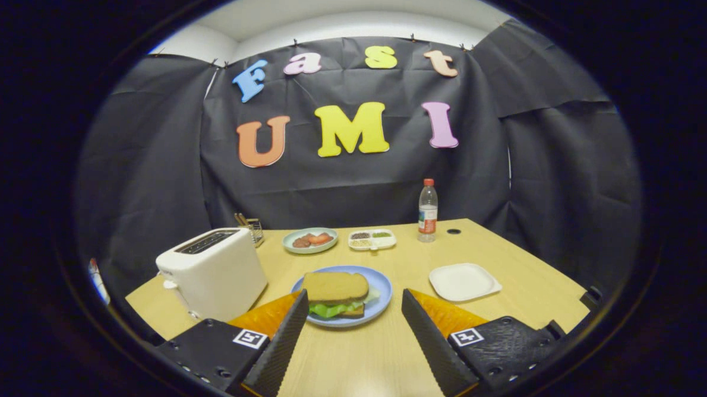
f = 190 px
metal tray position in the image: not in frame
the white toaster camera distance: 206 millimeters
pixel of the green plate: (309,240)
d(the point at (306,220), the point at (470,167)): 943 millimeters
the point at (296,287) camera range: 337 millimeters
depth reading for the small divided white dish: 637 millimeters
